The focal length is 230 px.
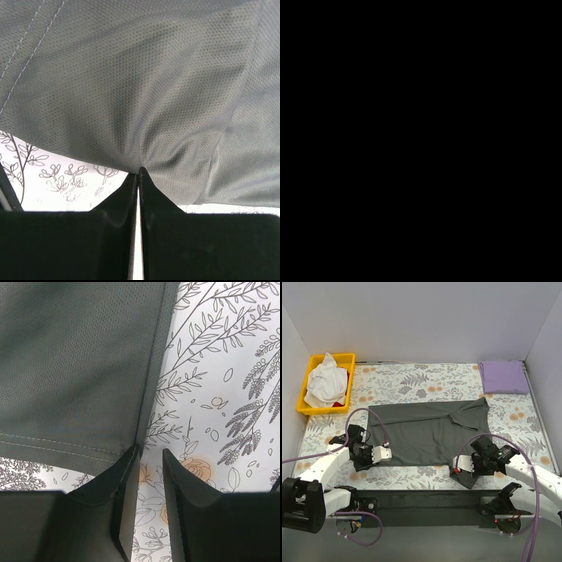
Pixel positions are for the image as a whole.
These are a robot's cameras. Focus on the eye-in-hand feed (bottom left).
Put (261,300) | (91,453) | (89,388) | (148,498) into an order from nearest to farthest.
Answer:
(261,300) → (89,388) → (91,453) → (148,498)

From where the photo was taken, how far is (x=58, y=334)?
119 millimetres

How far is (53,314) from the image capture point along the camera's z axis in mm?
114

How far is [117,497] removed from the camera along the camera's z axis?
7.1cm

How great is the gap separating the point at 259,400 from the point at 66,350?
0.365 ft

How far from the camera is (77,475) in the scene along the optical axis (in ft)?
0.547

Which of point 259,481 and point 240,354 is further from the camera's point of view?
point 259,481

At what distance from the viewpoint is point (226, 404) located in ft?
0.434

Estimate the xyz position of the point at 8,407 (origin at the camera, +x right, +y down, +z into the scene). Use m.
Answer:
(-0.078, -0.009, 0.139)

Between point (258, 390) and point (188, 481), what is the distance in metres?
0.076

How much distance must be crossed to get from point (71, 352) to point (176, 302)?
59mm

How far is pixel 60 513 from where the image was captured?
32 mm

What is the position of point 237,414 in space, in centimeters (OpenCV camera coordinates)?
(5.9, -0.4, 13.5)

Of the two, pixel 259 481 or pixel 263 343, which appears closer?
pixel 263 343

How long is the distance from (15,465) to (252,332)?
172mm

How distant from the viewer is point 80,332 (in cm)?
11.7

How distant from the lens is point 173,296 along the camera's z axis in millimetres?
106
